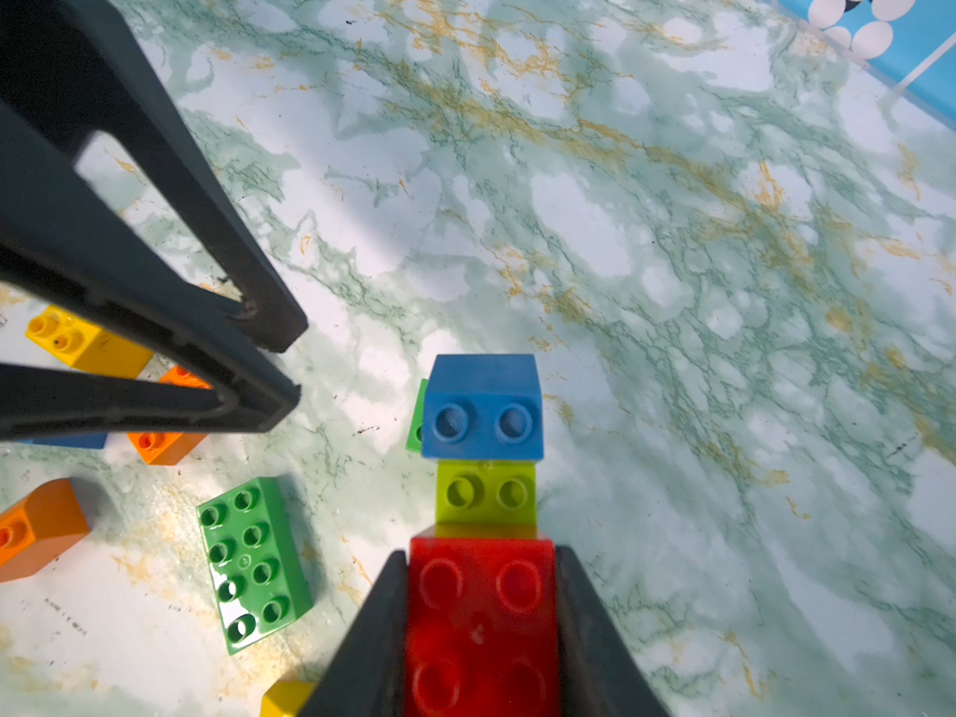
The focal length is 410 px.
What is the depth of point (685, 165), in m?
0.278
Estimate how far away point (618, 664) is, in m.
0.063
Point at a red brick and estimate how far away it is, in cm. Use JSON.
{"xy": [479, 618], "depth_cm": 8.4}
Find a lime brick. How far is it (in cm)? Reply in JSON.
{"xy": [485, 493], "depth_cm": 10.6}
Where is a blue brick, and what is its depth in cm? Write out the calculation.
Pixel: (481, 405)
Edges: (423, 408), (542, 408)
Size in the image = 542 - 423 = 119 px
Physical size ≈ 3.0 cm
Distance = focal length * physical size / size in the image = 410 * 3.0 / 119 = 10.3 cm
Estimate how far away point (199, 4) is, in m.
0.315
